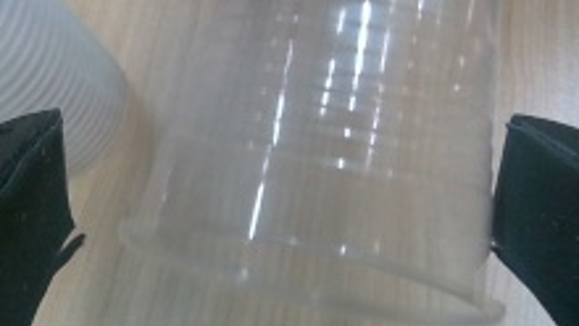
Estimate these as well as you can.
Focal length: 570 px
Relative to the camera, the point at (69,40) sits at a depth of 7.9 inches.
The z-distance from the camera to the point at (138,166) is 9.4 inches.
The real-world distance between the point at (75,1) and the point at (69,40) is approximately 3.4 inches.
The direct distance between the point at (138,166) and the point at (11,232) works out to 6.5 inches.
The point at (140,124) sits 9.6 inches from the camera.
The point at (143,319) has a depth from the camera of 8.5 inches.
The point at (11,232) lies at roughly 3.0 inches from the camera.
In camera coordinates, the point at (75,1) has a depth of 10.8 inches.
